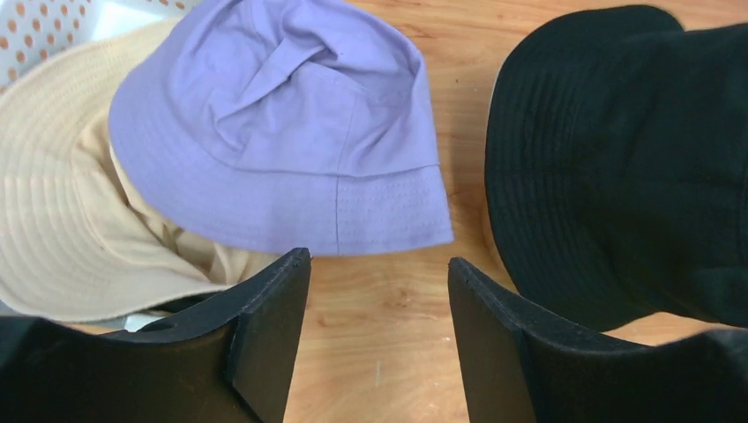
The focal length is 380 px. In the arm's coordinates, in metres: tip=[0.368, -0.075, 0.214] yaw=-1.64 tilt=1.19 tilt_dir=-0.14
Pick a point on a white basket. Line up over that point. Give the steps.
White basket: at (45, 25)
Spot straight below the gripper: (341, 304)
Offset right in the picture ≈ -0.252 m
Offset up in the picture ≈ 0.203 m
Picture right, in the arm's axes = (cos(yaw), sin(yaw)) = (cos(-1.64), sin(-1.64)) = (-0.069, -0.998)
Picture up, in the arm's axes = (-sin(yaw), cos(yaw)) = (0.998, -0.069)
Move = offset right × picture right + offset up × picture up = -0.252 × (-0.069, -0.998) + 0.203 × (0.998, -0.069) = (0.220, 0.237) m
Target = tip + move = (0.368, -0.075) + (0.220, 0.237) = (0.588, 0.162) m
Length of the move = √(0.220² + 0.237²) = 0.323 m
Lined up before moving (within 0.02 m)? 0.323 ≥ 0.02, so no
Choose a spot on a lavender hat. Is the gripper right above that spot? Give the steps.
Lavender hat: at (273, 132)
Spot straight below the gripper: (341, 304)
Offset right in the picture ≈ -0.058 m
Offset up in the picture ≈ 0.099 m
Picture right, in the arm's axes = (cos(yaw), sin(yaw)) = (cos(-1.64), sin(-1.64)) = (-0.069, -0.998)
Picture up, in the arm's axes = (-sin(yaw), cos(yaw)) = (0.998, -0.069)
Move = offset right × picture right + offset up × picture up = -0.058 × (-0.069, -0.998) + 0.099 × (0.998, -0.069) = (0.103, 0.051) m
Target = tip + move = (0.368, -0.075) + (0.103, 0.051) = (0.471, -0.024) m
Length of the move = √(0.103² + 0.051²) = 0.115 m
Lined up (within 0.02 m)? 0.115 ≥ 0.02, so no
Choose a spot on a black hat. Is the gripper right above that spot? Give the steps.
Black hat: at (617, 138)
Spot straight below the gripper: (341, 304)
Offset right in the picture ≈ 0.138 m
Offset up in the picture ≈ 0.082 m
Picture right, in the arm's axes = (cos(yaw), sin(yaw)) = (cos(-1.64), sin(-1.64)) = (-0.069, -0.998)
Picture up, in the arm's axes = (-sin(yaw), cos(yaw)) = (0.998, -0.069)
Move = offset right × picture right + offset up × picture up = 0.138 × (-0.069, -0.998) + 0.082 × (0.998, -0.069) = (0.072, -0.143) m
Target = tip + move = (0.368, -0.075) + (0.072, -0.143) = (0.440, -0.218) m
Length of the move = √(0.072² + (-0.143)²) = 0.160 m
Lined up (within 0.02 m)? 0.160 ≥ 0.02, so no
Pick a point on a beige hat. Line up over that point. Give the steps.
Beige hat: at (100, 260)
Spot straight below the gripper: (341, 304)
Offset right in the picture ≈ -0.163 m
Offset up in the picture ≈ 0.016 m
Picture right, in the arm's axes = (cos(yaw), sin(yaw)) = (cos(-1.64), sin(-1.64)) = (-0.069, -0.998)
Picture up, in the arm's axes = (-sin(yaw), cos(yaw)) = (0.998, -0.069)
Move = offset right × picture right + offset up × picture up = -0.163 × (-0.069, -0.998) + 0.016 × (0.998, -0.069) = (0.027, 0.162) m
Target = tip + move = (0.368, -0.075) + (0.027, 0.162) = (0.395, 0.087) m
Length of the move = √(0.027² + 0.162²) = 0.164 m
Lined up before moving (within 0.02 m)? 0.164 ≥ 0.02, so no
